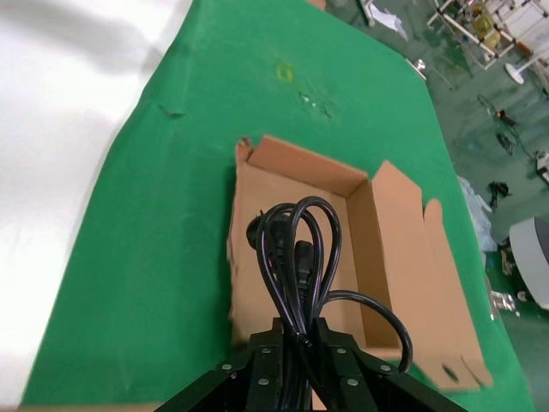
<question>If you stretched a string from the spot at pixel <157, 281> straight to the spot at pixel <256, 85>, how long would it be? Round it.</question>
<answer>0.36 metres</answer>
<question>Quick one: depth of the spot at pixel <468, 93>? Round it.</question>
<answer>3.40 metres</answer>
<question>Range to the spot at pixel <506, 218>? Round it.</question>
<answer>2.52 metres</answer>
